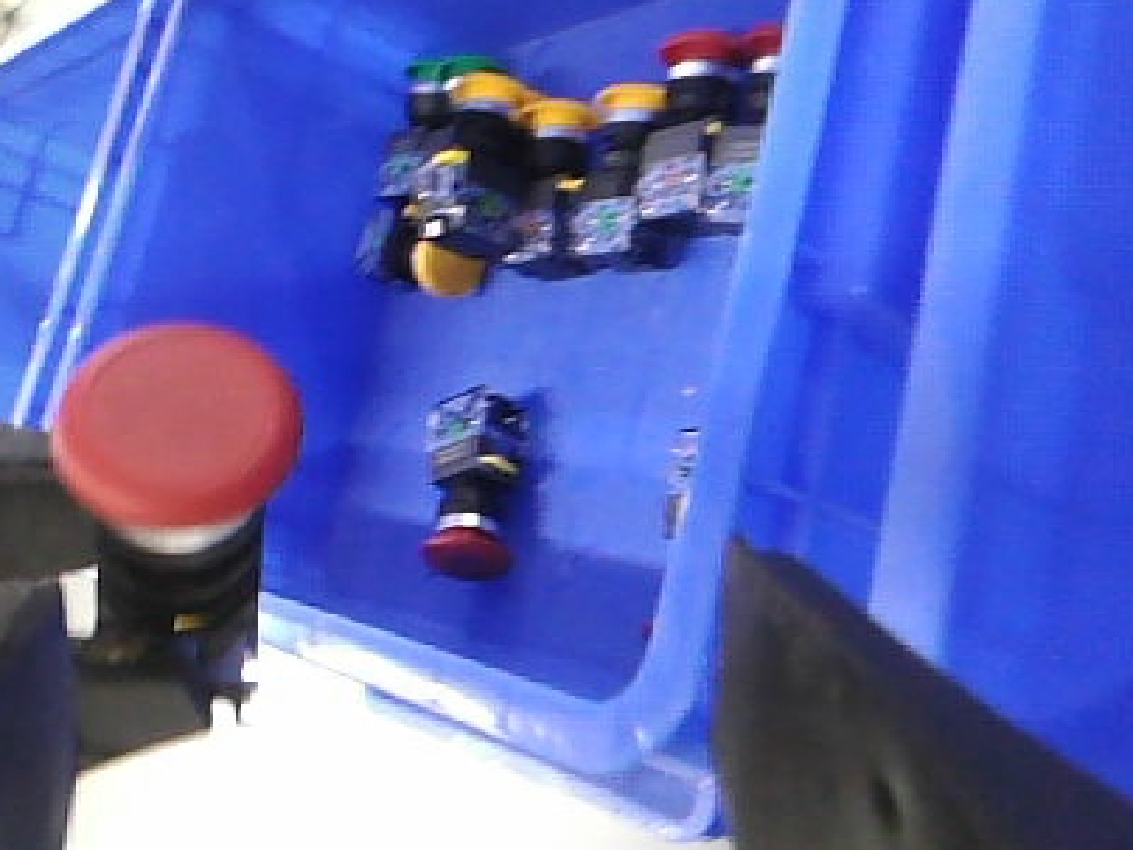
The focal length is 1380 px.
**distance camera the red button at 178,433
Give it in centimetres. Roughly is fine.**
roughly 21 cm

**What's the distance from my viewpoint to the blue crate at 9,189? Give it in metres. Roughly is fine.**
roughly 1.11 m

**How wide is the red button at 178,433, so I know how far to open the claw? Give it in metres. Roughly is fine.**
roughly 0.04 m

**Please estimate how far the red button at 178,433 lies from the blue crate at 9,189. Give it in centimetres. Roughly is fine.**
roughly 94 cm

